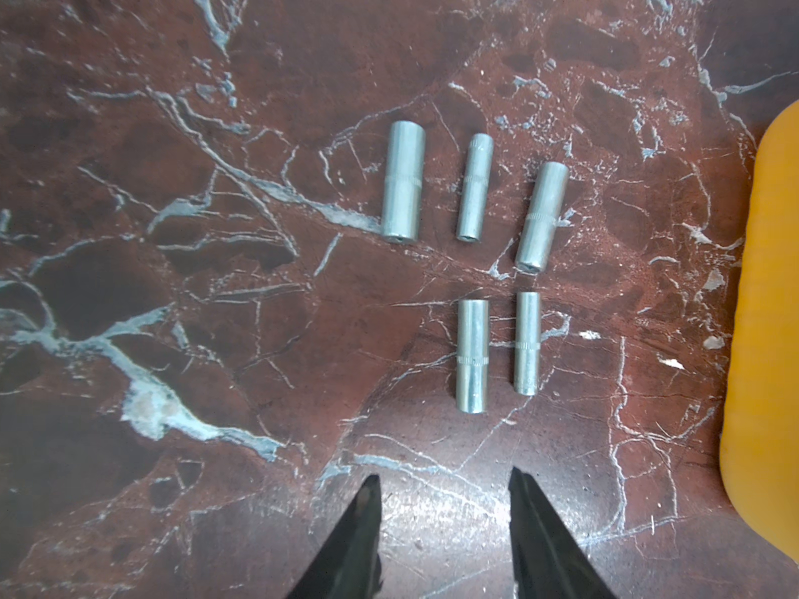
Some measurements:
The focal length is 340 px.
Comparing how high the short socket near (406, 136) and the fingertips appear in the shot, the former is higher.
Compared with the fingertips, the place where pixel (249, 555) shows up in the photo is lower.
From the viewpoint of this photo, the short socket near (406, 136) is 14.6cm away.
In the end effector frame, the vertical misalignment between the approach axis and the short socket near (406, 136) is 8.1cm up.
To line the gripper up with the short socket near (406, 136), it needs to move 1.8cm left.
